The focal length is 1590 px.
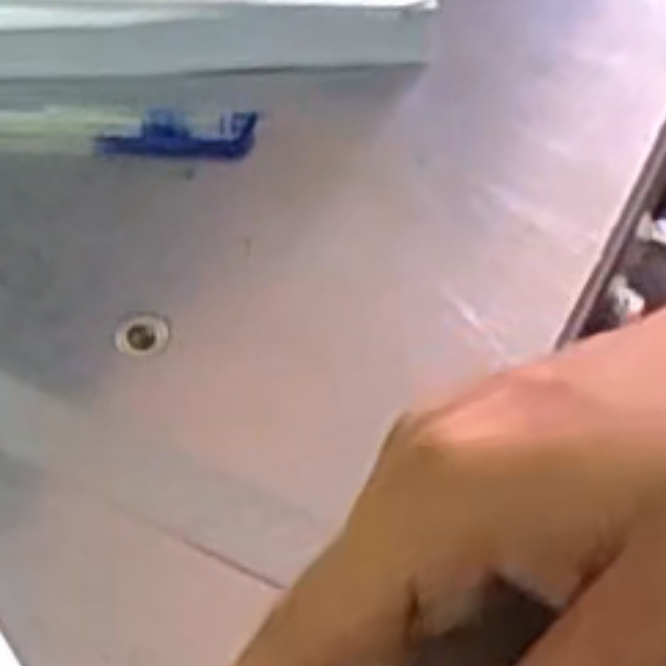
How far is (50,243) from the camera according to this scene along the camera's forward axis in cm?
47.9

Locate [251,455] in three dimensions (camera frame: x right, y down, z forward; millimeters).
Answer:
(-23, 35, 448)

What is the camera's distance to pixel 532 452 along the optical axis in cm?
32.3

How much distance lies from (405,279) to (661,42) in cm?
12.5

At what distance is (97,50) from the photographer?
0.503 meters

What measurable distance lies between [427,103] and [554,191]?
4.9 cm

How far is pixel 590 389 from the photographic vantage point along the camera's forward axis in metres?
0.338

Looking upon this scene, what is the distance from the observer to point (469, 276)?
1.566ft

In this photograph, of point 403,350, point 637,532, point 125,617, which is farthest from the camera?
point 403,350

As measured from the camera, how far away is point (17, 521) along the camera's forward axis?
1.421ft

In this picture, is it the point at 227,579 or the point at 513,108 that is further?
the point at 513,108

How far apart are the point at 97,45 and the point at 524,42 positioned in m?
0.137

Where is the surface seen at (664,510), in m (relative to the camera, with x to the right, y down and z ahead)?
(0.066, 0.035, 0.319)

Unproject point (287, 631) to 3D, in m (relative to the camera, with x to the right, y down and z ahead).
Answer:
(-0.010, 0.063, 0.335)

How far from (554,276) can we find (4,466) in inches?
6.74

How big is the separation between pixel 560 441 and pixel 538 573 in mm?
28

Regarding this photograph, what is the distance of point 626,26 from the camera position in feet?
1.736

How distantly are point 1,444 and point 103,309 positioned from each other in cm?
5.2

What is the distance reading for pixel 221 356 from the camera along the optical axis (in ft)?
1.518

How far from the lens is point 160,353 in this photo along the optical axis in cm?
46.3

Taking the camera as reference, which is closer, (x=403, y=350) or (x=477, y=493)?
(x=477, y=493)

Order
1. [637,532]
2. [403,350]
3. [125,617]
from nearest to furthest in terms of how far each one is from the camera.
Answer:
1. [637,532]
2. [125,617]
3. [403,350]
